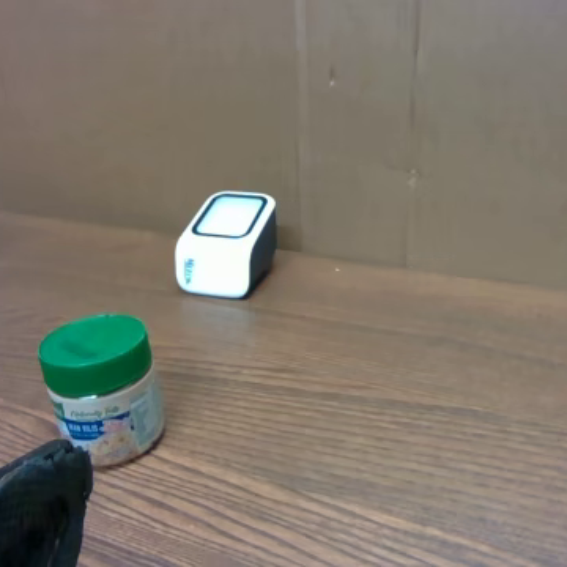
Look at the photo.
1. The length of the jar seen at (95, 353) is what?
3.8 in
